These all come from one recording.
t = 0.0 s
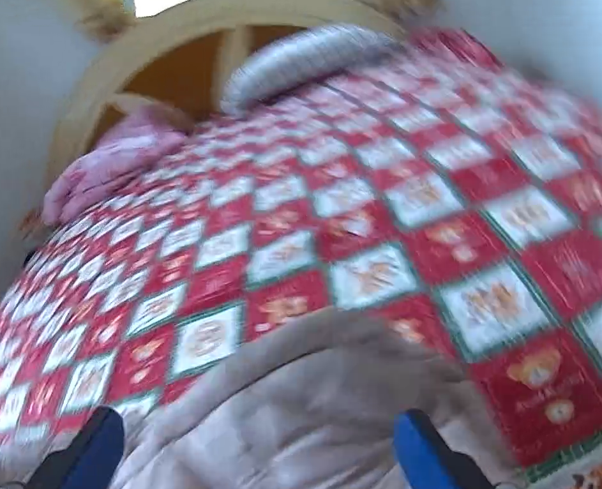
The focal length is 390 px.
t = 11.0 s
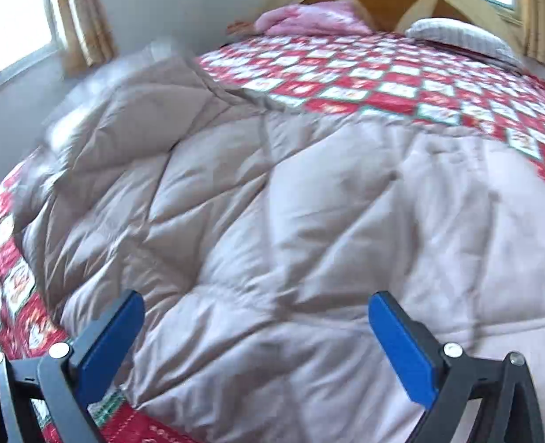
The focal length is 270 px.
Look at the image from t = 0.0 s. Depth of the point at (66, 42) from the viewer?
1.38m
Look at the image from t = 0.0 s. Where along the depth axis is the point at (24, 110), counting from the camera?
1.48m
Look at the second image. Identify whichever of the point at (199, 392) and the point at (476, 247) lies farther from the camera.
the point at (476, 247)
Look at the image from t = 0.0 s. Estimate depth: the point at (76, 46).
1.40m
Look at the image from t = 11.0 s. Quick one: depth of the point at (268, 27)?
1.17m
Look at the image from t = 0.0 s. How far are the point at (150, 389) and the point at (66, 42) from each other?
1.74m
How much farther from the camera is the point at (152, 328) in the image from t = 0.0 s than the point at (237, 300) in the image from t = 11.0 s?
0.32m
